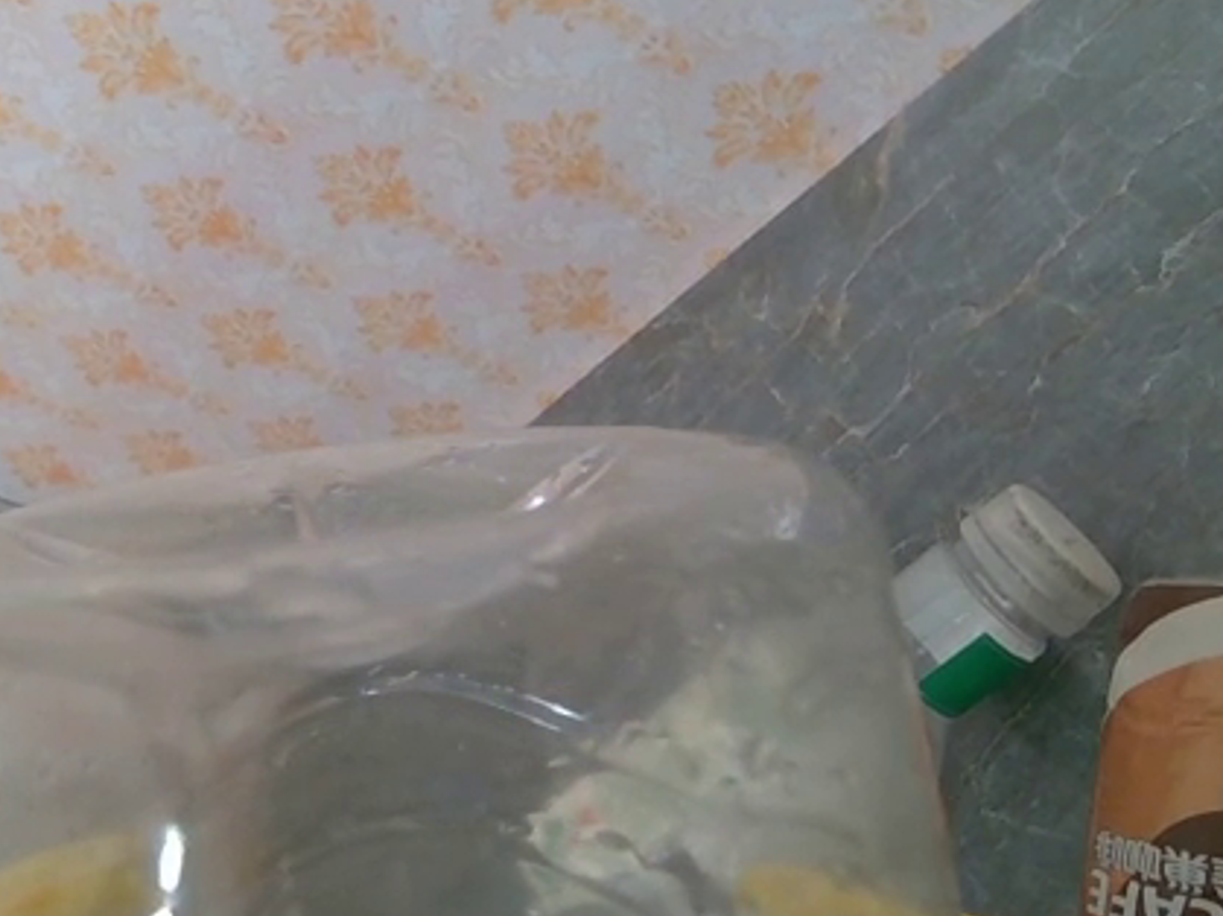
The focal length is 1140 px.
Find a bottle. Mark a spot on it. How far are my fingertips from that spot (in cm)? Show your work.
Where the fingertips would meet: pixel (462, 912), depth ≈ 9.3 cm
Bottle: pixel (1020, 581), depth ≈ 29.5 cm
Forward = object depth - fingertip depth = 29.5 - 9.3 = 20.2 cm
Right of the fingertips ≈ 14.6 cm
Down from the fingertips ≈ -1.0 cm
Total distance = √(forward² + right² + down²) = √(20.2² + 14.6² + (-1.0)²) = 24.9 cm
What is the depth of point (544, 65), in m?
0.492
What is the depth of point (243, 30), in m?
0.493
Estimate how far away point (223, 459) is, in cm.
75.6
